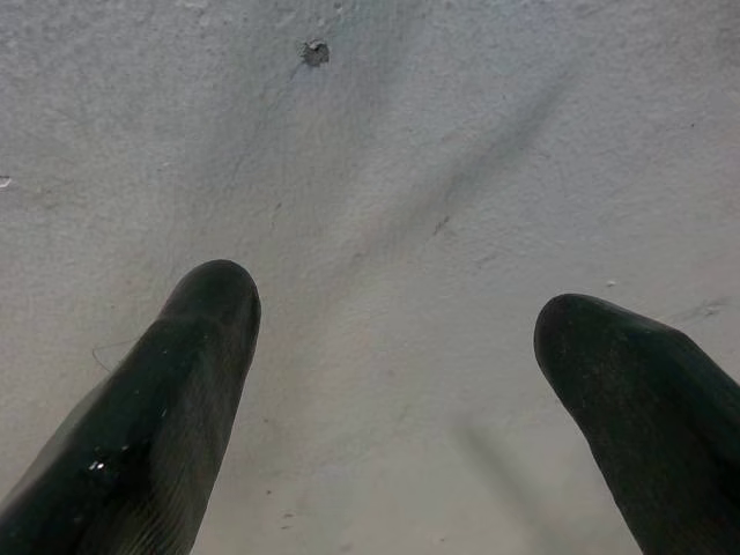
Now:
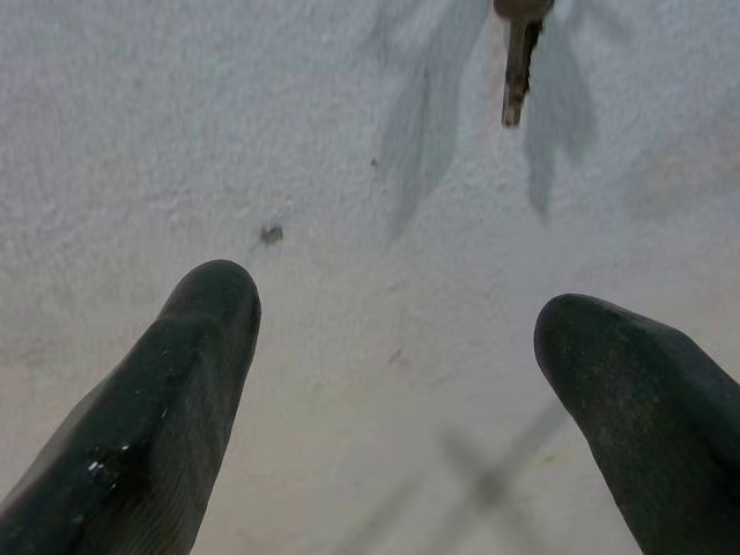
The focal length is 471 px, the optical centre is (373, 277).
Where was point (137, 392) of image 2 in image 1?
on the gripper
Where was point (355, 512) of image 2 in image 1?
[383, 413]
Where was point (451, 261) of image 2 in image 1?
[520, 95]
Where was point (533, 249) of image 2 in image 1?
[621, 83]
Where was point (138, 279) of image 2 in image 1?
[128, 93]
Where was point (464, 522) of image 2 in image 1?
[496, 428]
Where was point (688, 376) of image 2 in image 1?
on the gripper
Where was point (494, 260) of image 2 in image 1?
[571, 97]
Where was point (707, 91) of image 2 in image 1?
out of view
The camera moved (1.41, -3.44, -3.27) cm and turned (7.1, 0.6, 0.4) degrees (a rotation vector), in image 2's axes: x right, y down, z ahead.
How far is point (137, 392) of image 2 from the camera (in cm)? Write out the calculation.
Match in image 1: it moves with the camera, so can't triangulate
Depth ≈ 6.1 cm
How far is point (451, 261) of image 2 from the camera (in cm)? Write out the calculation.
Match in image 1: (520, 95)
Lens distortion: small
Without the rotation = (520, 95) rotated by (-7.1, -0.6, -0.4) degrees = (508, 159)
Disparity in y = 159 - 261 = -102 px
Pixels from centre = 159 - 277 = -118 px
Depth = (focal length * move down - pixels from centre * move ahead) / disparity = (471 * (-3.44) - (-118) * (-3.27)) / (-102) = (-1620.24 - 385.86) / (-102) = -2006.1 / (-102) = 19.7 cm
